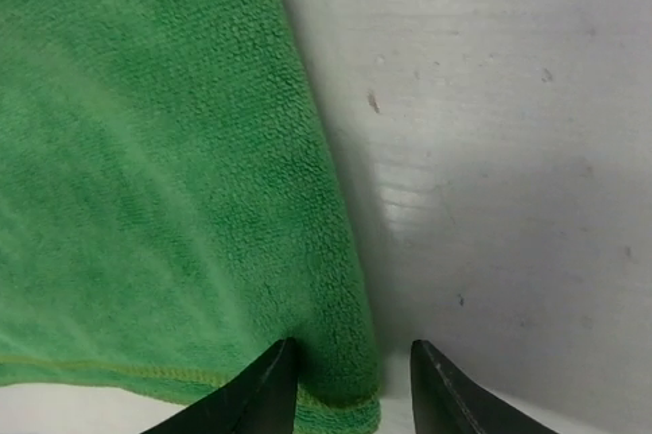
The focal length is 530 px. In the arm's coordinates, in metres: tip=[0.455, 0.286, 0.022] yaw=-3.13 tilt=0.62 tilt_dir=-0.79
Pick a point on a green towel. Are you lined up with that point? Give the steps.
Green towel: at (134, 223)
Where the gripper would land if lowered straight down: (353, 352)
Gap right in the image ≈ -0.073 m
Gap up in the image ≈ 0.029 m
Image right, in the arm's axes = (cos(yaw), sin(yaw)) = (cos(-3.13), sin(-3.13)) = (-1.000, -0.012)
Image up, in the arm's axes = (-sin(yaw), cos(yaw)) = (0.012, -1.000)
Move = gap right * image right + gap up * image up = -0.073 * (-1.000, -0.012) + 0.029 * (0.012, -1.000) = (0.073, -0.028) m
New position = tip + move = (0.455, 0.286) + (0.073, -0.028) = (0.528, 0.258) m
Distance to move = sqrt(0.073^2 + (-0.028)^2) = 0.078 m
Lined up (within 0.02 m)? 0.078 >= 0.02, so no
